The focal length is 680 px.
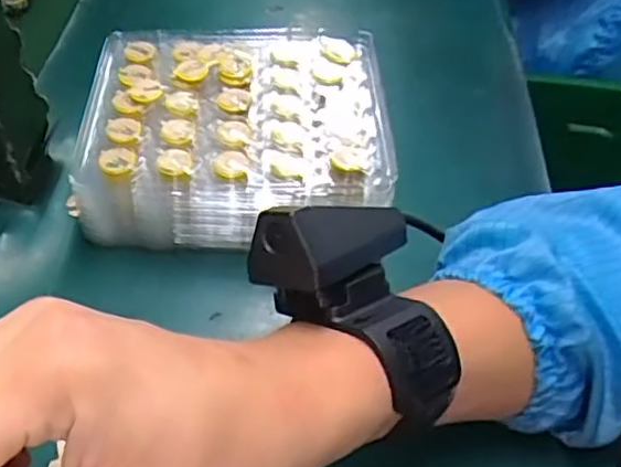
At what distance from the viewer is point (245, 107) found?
0.39m

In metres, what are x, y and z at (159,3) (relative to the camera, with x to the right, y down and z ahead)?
(-0.129, -0.196, 0.561)

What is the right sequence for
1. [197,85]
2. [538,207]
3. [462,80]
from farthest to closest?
1. [462,80]
2. [197,85]
3. [538,207]

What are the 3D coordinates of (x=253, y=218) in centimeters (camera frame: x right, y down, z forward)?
(-3.2, -0.9, 36.8)

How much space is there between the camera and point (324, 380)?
230 millimetres

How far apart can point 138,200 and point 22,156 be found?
7.2 centimetres

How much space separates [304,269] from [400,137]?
9.36 inches

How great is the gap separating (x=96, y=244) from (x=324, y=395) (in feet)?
0.69

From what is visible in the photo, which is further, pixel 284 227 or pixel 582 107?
pixel 582 107

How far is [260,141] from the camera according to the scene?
37.3 cm

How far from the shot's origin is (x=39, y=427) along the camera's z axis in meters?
0.17

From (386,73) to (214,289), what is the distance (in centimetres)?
20.5

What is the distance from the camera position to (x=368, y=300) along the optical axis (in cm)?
26.4

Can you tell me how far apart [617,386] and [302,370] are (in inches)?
5.86

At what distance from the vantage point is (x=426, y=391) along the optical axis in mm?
246

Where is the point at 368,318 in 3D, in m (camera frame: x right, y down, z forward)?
(0.021, 0.031, 0.256)

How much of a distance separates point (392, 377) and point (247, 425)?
0.06m

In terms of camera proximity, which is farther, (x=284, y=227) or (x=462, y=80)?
(x=462, y=80)

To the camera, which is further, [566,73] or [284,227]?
[566,73]

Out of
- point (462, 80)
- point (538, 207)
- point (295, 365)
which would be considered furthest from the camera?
point (462, 80)

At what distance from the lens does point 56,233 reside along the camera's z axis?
38.7 cm

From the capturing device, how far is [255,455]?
0.663 feet

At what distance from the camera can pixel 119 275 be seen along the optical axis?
0.38 meters
